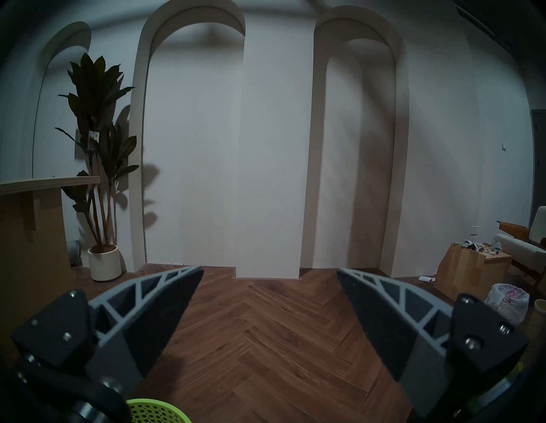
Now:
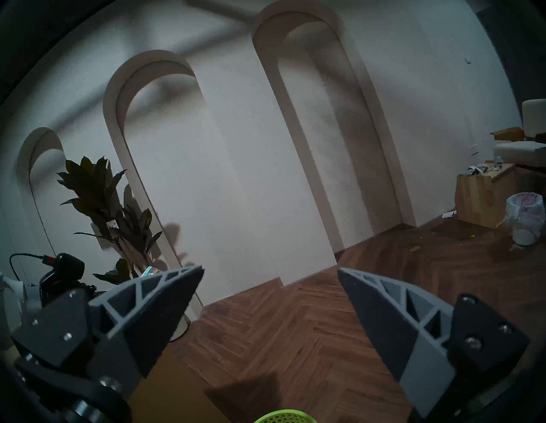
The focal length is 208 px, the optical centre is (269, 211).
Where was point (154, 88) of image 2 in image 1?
[202, 29]
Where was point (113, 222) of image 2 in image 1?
[96, 134]
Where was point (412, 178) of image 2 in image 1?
[406, 227]
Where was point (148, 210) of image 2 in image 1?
[134, 137]
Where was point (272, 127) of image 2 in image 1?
[295, 114]
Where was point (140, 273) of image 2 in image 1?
[98, 198]
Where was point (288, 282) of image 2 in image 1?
[241, 275]
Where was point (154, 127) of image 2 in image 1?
[182, 64]
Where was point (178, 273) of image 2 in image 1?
on the gripper
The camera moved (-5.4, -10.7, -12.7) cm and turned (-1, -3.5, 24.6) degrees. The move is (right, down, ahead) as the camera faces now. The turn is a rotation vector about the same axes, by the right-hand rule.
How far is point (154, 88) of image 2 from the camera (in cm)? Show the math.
Same point in image 1: (202, 29)
Lens distortion: too large to triangulate
Depth ≈ 160.0 cm
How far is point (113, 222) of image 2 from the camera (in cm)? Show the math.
Same point in image 1: (96, 134)
Lens distortion: too large to triangulate
Depth ≈ 140.9 cm
